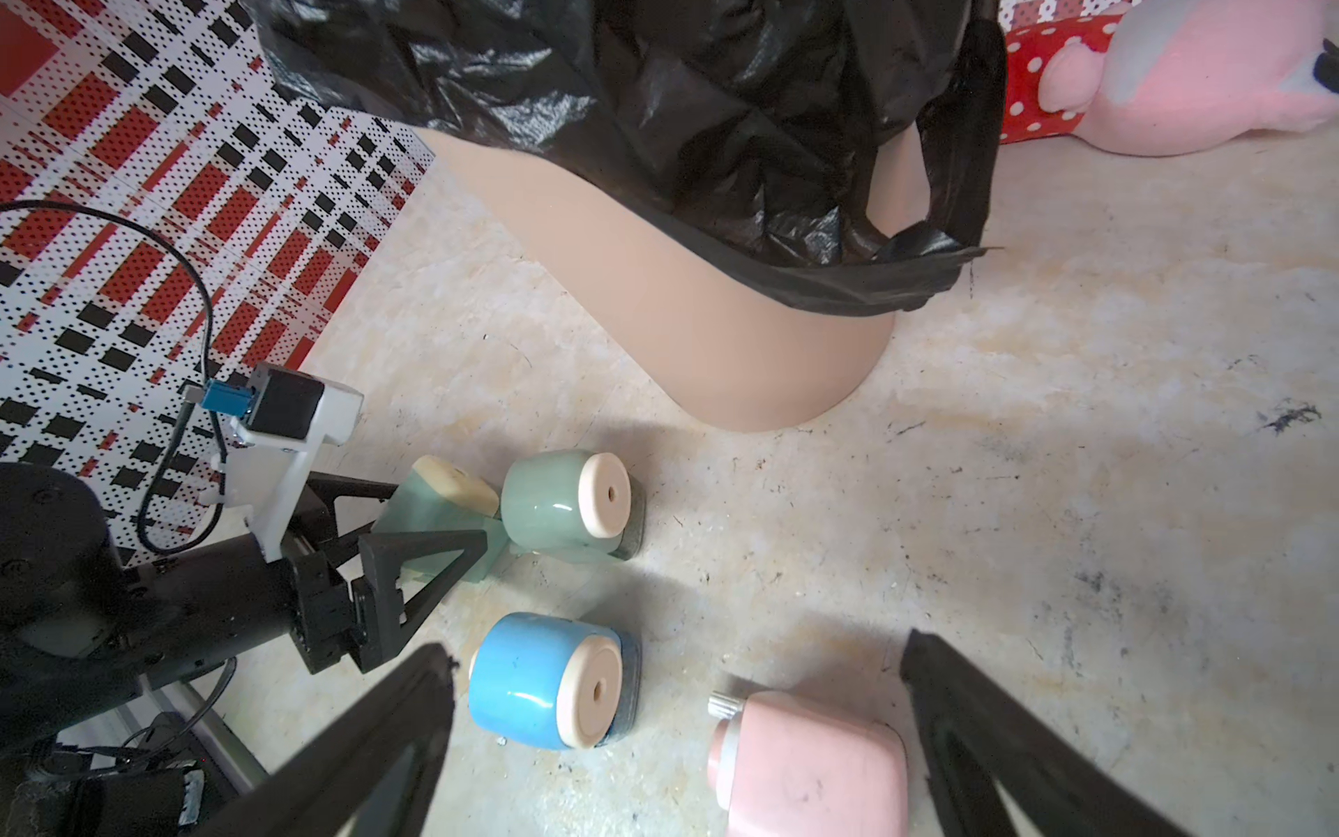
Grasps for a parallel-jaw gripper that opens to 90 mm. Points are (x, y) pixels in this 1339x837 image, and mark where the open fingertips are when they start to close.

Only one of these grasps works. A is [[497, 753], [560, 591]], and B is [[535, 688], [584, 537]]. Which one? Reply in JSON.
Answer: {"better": "A", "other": "finger_hits_object"}

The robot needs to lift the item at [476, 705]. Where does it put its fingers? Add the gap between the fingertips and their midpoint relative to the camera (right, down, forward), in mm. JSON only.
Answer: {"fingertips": [[536, 770], [582, 598]], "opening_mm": 81, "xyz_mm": [-63, 139, 262]}

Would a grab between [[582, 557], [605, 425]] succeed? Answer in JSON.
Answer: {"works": false, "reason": "blocked"}

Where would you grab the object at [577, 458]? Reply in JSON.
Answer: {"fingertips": [[545, 575], [595, 444]]}

